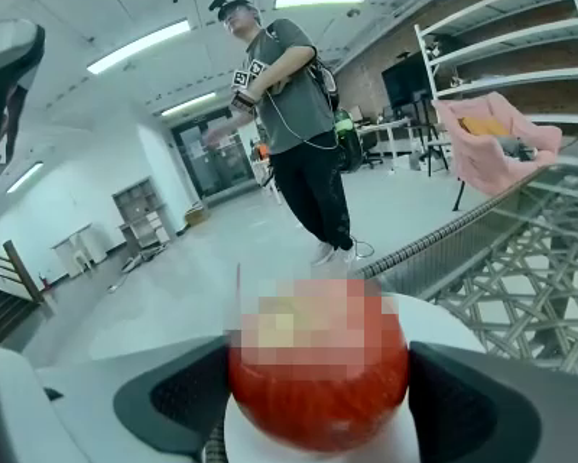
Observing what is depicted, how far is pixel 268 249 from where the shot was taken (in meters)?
2.037

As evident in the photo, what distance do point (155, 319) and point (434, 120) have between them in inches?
157.91

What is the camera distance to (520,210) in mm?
190

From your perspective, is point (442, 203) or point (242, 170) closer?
point (442, 203)

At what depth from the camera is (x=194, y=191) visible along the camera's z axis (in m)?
5.199

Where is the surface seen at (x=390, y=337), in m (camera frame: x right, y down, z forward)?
(0.034, 0.037, 0.065)

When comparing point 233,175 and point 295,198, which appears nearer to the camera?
point 295,198

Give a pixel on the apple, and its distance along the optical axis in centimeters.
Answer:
(320,376), 5.7 centimeters

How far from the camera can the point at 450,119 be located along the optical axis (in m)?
1.069

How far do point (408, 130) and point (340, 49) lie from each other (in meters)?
2.500

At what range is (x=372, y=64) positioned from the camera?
3.351 meters

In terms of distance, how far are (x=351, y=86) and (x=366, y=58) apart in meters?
0.797

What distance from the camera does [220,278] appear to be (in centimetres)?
187.9

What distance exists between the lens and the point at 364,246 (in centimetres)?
143.5

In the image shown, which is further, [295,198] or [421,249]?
[295,198]

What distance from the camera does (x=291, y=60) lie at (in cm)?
74.5

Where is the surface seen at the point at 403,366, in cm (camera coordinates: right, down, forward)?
(3.9, 4.8, 6.2)

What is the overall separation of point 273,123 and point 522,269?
1.041 meters
